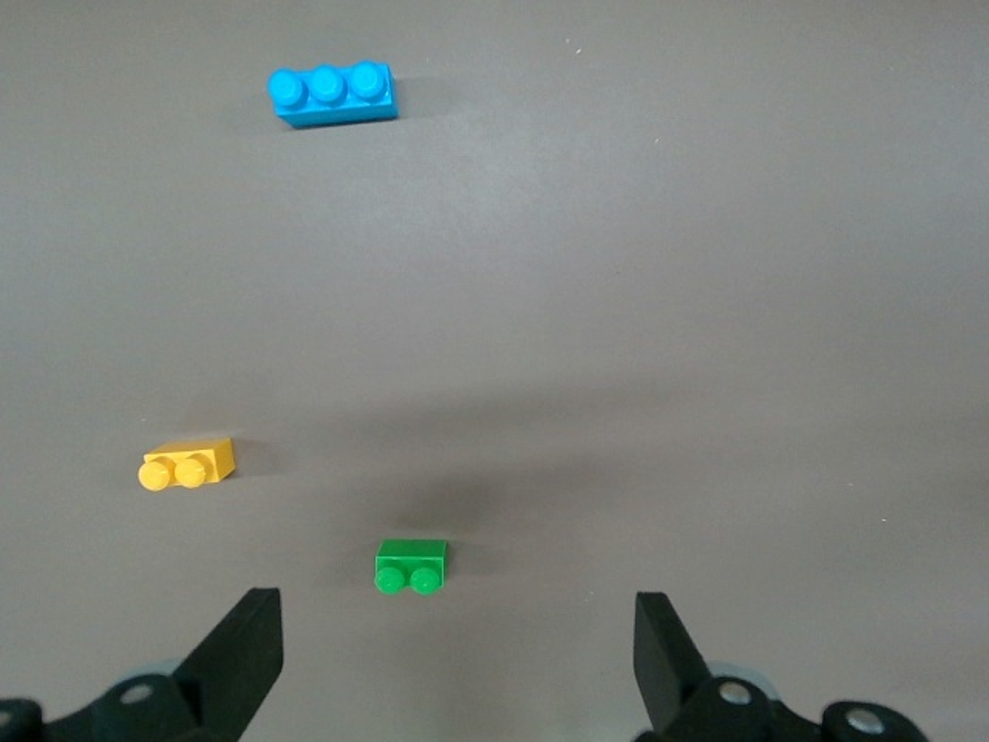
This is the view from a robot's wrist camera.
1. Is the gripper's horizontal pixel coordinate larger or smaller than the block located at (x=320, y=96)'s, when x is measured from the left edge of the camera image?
larger
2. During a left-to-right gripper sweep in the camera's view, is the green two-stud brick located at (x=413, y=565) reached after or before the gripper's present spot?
before
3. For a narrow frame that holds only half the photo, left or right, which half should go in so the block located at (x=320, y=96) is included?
left
